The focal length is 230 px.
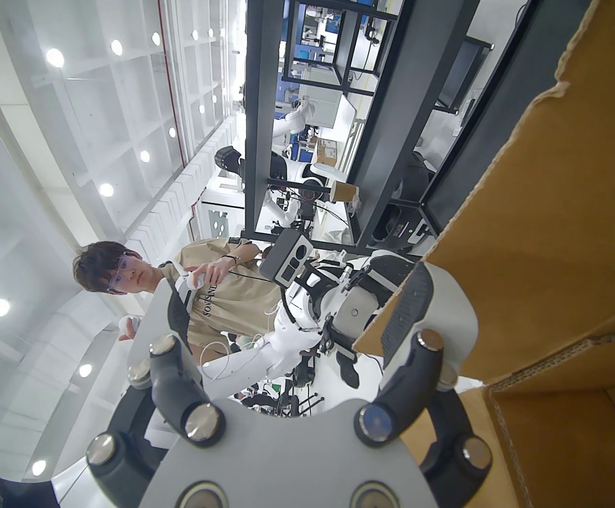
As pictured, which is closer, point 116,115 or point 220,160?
point 220,160

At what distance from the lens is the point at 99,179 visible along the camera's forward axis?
3557 millimetres

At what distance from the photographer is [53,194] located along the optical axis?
288.6 centimetres

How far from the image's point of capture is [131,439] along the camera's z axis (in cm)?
6.3

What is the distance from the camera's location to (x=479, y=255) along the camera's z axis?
0.110m

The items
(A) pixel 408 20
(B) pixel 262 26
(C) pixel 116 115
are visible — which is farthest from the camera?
(C) pixel 116 115

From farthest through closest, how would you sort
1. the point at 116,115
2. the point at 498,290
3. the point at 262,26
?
1. the point at 116,115
2. the point at 262,26
3. the point at 498,290

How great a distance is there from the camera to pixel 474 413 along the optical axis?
0.610 feet

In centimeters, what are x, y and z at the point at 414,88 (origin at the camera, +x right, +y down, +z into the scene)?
(23.2, -34.0, 45.0)

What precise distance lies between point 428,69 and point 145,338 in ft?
1.877

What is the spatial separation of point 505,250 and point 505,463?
0.165 metres

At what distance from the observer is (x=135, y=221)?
4126 mm

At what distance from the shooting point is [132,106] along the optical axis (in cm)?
379.4

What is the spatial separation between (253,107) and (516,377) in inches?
19.63

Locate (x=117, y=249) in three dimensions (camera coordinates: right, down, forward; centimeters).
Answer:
(-67.9, -1.7, 83.8)

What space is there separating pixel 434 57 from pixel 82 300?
4.747m

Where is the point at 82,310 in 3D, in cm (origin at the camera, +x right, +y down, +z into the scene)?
(-330.8, 84.3, 337.1)

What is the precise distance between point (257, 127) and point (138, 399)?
0.461 meters

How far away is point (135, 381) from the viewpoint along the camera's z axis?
73 mm

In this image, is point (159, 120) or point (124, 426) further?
point (159, 120)

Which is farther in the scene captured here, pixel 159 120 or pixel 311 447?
pixel 159 120

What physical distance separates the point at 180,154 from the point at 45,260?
3147mm

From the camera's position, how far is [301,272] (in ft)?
0.992
